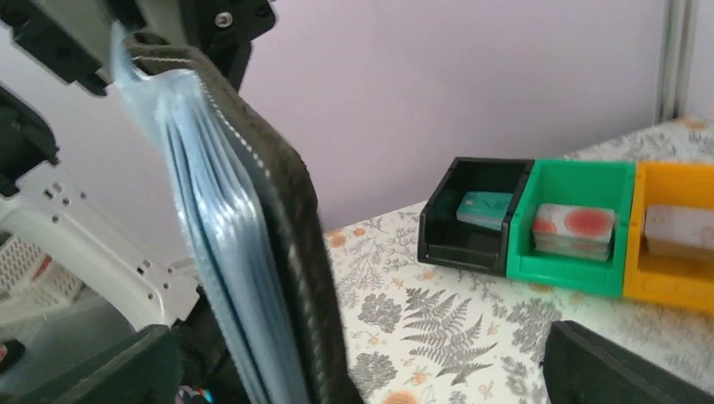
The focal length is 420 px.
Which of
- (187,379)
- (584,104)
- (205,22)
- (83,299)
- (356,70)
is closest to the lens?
(205,22)

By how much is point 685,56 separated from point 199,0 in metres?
0.780

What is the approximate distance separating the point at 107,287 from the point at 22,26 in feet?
1.003

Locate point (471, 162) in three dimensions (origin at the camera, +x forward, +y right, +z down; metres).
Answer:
(0.648, 0.177, -0.061)

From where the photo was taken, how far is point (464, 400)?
43.4 cm

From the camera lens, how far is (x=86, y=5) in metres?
0.129

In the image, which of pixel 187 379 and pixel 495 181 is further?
pixel 495 181

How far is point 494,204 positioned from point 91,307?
0.736 meters

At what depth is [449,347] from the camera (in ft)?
1.598

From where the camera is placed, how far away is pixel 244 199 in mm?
67

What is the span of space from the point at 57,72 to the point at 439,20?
54.4 cm

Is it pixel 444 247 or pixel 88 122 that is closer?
pixel 444 247

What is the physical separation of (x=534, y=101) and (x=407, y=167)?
0.237m

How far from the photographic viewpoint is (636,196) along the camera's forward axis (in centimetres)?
47.7

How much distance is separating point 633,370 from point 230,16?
0.173 m

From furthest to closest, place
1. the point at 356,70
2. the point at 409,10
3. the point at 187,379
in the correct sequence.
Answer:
the point at 356,70, the point at 409,10, the point at 187,379

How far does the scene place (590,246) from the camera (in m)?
0.508

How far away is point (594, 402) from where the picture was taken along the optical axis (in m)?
0.078

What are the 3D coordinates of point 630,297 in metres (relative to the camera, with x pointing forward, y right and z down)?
(0.435, 0.286, 0.099)

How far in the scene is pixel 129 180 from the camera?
2.321ft

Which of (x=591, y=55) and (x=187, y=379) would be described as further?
(x=591, y=55)

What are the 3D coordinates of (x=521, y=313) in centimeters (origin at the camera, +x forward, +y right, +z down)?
(49.3, 19.4, 13.1)

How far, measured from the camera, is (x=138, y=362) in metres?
0.080
